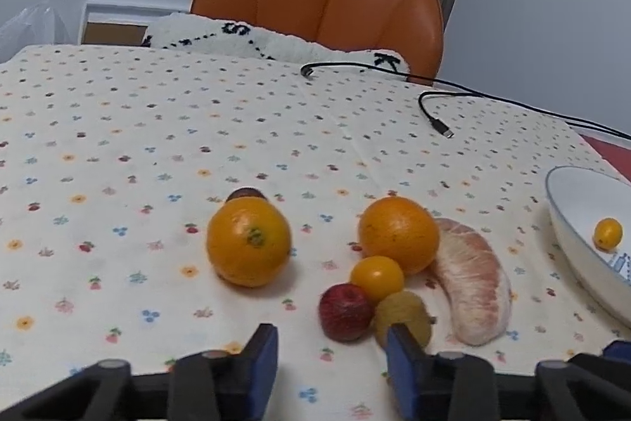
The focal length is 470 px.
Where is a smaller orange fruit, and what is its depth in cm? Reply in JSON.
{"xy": [377, 275], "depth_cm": 21.4}
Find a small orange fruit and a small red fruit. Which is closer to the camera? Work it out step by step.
Small orange fruit: pixel (398, 229), depth: about 22.8 cm
Small red fruit: pixel (345, 307), depth: about 19.6 cm
Compare the depths: 19.6 < 22.8
Closer to the camera: small red fruit
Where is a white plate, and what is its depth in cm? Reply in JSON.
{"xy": [581, 195], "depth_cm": 35.9}
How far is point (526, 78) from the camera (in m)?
1.358
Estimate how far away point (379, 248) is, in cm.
23.0
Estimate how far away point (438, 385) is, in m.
0.107
